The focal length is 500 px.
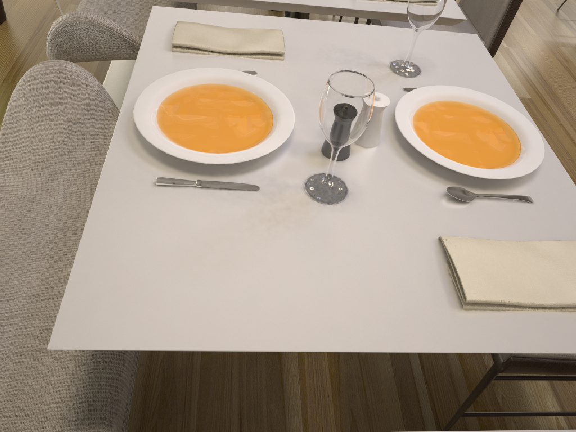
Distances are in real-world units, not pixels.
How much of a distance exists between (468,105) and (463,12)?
139 centimetres

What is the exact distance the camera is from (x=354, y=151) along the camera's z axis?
1018 millimetres

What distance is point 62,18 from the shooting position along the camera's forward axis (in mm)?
1436

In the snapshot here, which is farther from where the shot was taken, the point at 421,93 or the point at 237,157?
the point at 421,93

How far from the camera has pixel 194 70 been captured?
3.61 ft

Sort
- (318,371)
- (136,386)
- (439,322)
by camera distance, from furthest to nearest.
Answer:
(318,371) → (136,386) → (439,322)

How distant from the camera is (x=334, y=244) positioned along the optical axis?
837 mm

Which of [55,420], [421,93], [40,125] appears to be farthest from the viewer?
[40,125]

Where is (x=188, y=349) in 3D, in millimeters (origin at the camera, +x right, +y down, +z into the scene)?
(-135, 210, 677)

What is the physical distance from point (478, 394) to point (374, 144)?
68cm

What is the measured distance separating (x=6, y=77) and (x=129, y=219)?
6.26 ft

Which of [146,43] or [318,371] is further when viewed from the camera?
[318,371]

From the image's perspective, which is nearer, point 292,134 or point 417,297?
point 417,297

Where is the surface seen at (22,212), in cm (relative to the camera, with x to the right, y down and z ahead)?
(-64, 4, 119)

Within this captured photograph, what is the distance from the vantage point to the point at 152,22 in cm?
129

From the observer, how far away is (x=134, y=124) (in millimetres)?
996

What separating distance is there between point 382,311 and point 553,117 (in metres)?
2.32

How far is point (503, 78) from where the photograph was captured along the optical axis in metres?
1.30

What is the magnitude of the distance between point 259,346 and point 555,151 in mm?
2214

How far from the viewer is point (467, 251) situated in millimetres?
836

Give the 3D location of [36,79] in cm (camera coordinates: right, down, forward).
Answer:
(-62, -29, 124)

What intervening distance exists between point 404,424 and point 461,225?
2.53ft

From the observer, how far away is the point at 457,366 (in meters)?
1.54
